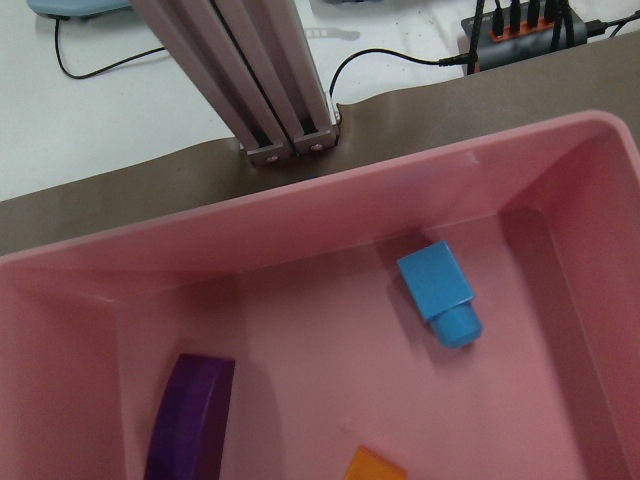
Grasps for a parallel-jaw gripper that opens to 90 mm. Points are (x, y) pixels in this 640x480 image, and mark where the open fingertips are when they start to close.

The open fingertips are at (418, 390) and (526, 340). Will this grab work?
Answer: No

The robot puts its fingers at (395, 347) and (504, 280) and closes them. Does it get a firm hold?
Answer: Yes

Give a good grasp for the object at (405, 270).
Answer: [[400, 318], [481, 282]]

